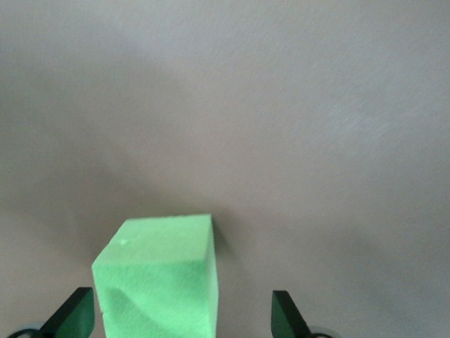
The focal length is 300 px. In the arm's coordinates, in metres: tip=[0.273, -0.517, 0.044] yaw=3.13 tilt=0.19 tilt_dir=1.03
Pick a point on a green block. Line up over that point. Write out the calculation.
Green block: at (155, 275)
Where the gripper would land: (183, 305)
Error right in the picture ≈ -0.011 m
Error up in the picture ≈ 0.024 m
Picture right, in the arm's axes = (cos(yaw), sin(yaw)) = (cos(3.13), sin(3.13)) = (-1.000, 0.012)
Picture up, in the arm's axes = (-sin(yaw), cos(yaw)) = (-0.012, -1.000)
Move = error right · picture right + error up · picture up = -0.011 · (-1.000, 0.012) + 0.024 · (-0.012, -1.000) = (0.011, -0.024) m
New position = tip + move = (0.273, -0.517) + (0.011, -0.024) = (0.284, -0.541) m
Length of the move = √(0.011² + (-0.024)²) = 0.026 m
Lined up already (within 0.02 m)? 0.026 ≥ 0.02, so no
